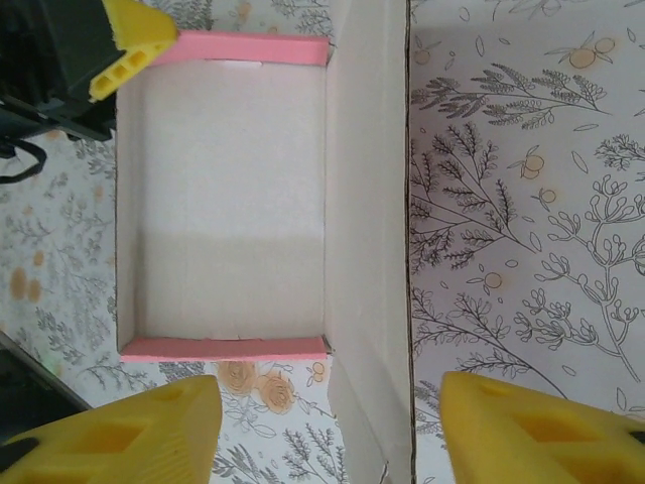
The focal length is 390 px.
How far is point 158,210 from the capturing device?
0.260 m

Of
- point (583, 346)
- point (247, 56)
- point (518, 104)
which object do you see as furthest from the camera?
point (247, 56)

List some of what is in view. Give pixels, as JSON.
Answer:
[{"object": "upright lid panel", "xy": [369, 252]}]

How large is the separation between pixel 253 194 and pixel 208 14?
0.202m

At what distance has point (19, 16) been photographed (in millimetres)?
213

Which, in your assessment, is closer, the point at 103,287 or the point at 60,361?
the point at 103,287

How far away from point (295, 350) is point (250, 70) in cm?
19.0

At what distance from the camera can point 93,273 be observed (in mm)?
411

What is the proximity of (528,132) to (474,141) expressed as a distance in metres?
0.029

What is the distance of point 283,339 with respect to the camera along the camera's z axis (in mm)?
265

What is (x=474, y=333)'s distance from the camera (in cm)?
22.8

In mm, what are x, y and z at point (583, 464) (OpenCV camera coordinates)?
(39, 33, 58)

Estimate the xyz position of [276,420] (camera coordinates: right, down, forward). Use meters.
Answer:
(-0.036, 0.132, 0.289)

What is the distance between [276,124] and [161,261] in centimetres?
12.0

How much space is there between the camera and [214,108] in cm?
26.5

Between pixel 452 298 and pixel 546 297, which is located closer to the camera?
pixel 546 297

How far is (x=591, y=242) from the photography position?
0.668ft

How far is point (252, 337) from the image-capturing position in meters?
0.263
